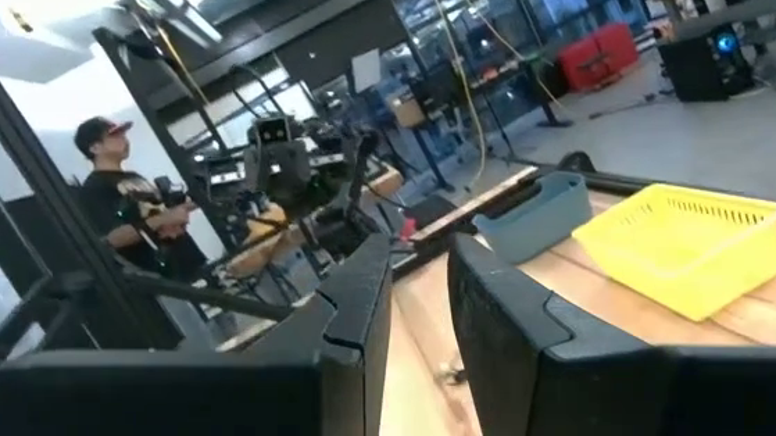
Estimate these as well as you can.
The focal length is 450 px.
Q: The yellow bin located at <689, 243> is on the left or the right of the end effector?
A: Right
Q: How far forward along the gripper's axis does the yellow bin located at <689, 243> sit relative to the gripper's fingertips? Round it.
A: 29 centimetres
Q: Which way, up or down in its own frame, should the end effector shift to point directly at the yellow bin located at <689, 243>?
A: Down
